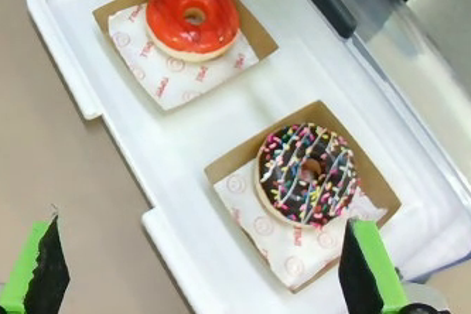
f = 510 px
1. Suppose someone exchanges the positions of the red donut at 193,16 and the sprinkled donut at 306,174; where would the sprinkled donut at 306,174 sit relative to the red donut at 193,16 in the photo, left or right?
left
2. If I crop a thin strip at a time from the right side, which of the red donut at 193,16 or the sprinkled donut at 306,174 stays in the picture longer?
the red donut
